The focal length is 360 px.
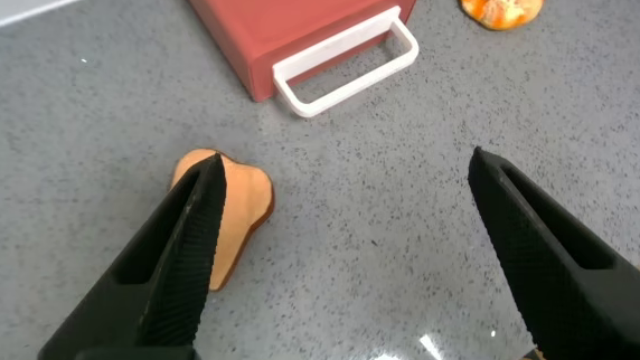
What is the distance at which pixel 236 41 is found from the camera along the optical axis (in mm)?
316

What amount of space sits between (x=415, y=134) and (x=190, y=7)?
0.972ft

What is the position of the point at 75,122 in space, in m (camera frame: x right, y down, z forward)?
(-0.247, -0.058, 0.361)

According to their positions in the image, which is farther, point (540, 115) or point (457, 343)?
point (540, 115)

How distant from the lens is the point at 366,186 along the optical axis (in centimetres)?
36.5

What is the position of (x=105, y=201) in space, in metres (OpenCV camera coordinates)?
(-0.203, 0.021, 0.339)

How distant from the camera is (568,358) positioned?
0.252 ft

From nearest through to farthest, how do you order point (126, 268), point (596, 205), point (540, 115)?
1. point (126, 268)
2. point (596, 205)
3. point (540, 115)

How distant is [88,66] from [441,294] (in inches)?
16.92

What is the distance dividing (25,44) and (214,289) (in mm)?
339

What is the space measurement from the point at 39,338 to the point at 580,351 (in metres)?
0.379

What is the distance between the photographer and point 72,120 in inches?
14.24

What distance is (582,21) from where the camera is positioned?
0.456m

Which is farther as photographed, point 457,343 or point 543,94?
point 543,94

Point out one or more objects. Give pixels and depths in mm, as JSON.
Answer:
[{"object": "bread slice", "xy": [237, 202], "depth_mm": 326}]

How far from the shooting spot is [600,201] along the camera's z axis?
0.382 meters

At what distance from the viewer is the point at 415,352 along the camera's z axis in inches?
12.68

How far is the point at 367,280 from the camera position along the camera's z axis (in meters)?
0.338
